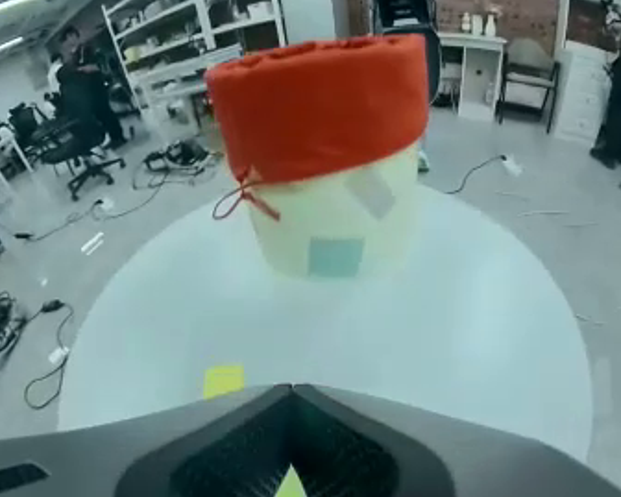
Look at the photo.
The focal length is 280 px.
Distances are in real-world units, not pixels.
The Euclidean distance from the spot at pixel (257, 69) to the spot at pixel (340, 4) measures 3.0 m.
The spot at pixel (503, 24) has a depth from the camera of 1.9 m.
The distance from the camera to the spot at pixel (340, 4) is 2.2 m.
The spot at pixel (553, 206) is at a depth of 1.2 m.
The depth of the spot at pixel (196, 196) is 1.7 m.
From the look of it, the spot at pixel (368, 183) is 0.2 m from the camera.
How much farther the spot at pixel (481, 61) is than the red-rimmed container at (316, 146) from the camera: 1.9 m.
